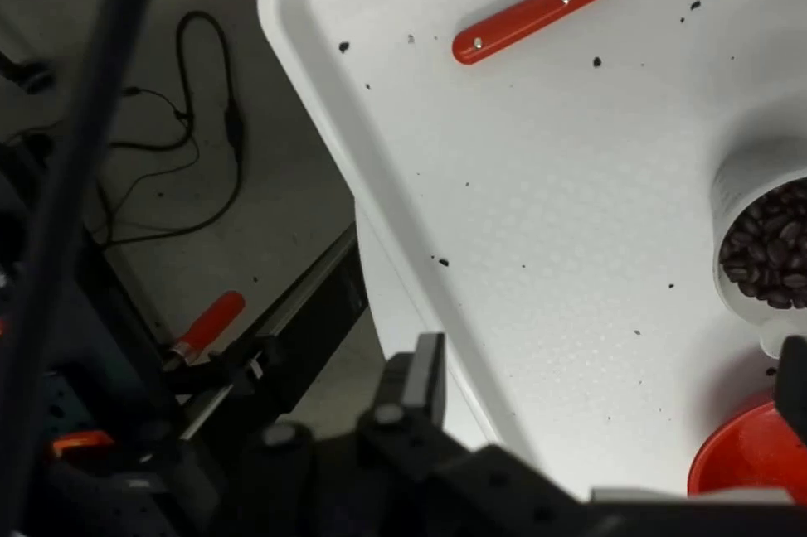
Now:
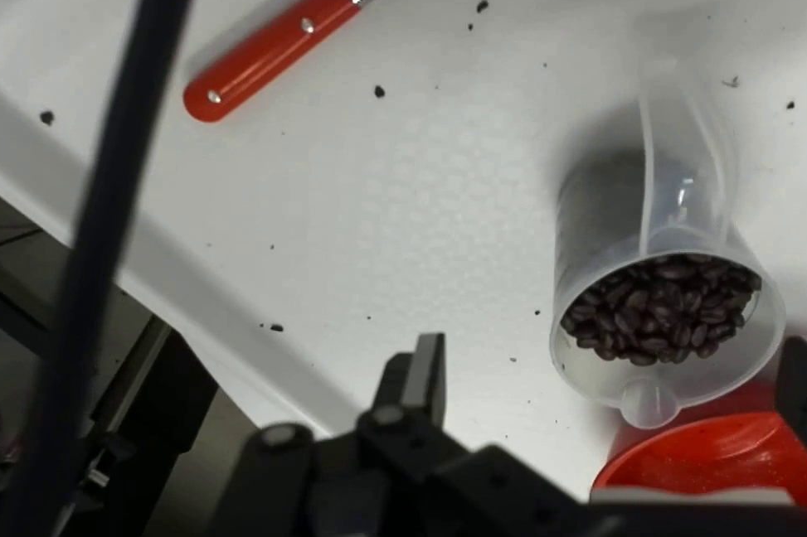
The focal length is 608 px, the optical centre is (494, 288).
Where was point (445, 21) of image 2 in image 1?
[665, 13]
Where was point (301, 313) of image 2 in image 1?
[467, 251]
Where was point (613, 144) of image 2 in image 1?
[771, 133]
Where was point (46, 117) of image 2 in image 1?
[343, 46]
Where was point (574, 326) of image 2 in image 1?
[729, 254]
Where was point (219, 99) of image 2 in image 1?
[480, 45]
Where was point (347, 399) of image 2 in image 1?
[480, 350]
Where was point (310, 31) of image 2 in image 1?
[566, 2]
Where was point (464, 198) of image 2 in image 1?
[638, 164]
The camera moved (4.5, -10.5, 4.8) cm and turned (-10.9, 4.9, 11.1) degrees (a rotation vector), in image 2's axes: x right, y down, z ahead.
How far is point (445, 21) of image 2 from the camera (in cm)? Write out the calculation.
Match in image 1: (665, 13)
Lens distortion: small
With the camera's turn undone = (665, 13) rotated by (10.9, -4.9, -11.1) degrees = (554, -161)
Disparity in y = -161 - 21 = -182 px
Pixels from centre = -161 - 288 = -449 px
Depth = (focal length * move down - pixels from centre * move ahead) / disparity = (608 * (-10.5) - (-449) * 4.8) / (-182) = (-6384 - (-2155.2)) / (-182) = -4228.8 / (-182) = 23.2 cm
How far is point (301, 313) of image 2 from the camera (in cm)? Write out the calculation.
Match in image 1: (467, 251)
Lens distortion: small
With the camera's turn undone = (467, 251) rotated by (10.9, -4.9, -11.1) degrees = (395, 143)
Disparity in y = 143 - 313 = -170 px
Pixels from centre = 143 - 288 = -145 px
Depth = (focal length * move down - pixels from centre * move ahead) / disparity = (608 * (-10.5) - (-145) * 4.8) / (-170) = (-6384 - (-696)) / (-170) = -5688 / (-170) = 33.5 cm
